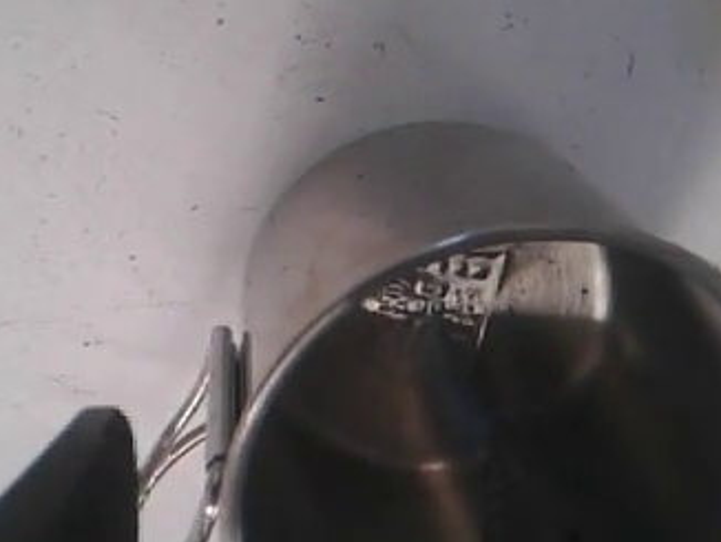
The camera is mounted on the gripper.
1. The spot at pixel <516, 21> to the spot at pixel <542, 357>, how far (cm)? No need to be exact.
The distance from the spot at pixel <516, 21> to the spot at pixel <542, 357> is 7 cm.
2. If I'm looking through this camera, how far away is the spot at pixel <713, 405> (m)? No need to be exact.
Looking through the camera, the spot at pixel <713, 405> is about 0.18 m away.
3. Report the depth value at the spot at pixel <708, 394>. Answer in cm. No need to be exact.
Relative to the camera, the spot at pixel <708, 394> sits at a depth of 18 cm.
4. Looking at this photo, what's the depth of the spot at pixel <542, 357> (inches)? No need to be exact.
In this image, the depth of the spot at pixel <542, 357> is roughly 9 in.
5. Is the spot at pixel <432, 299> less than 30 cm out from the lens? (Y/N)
Y.
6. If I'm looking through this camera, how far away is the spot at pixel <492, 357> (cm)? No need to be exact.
The distance from the camera to the spot at pixel <492, 357> is 22 cm.
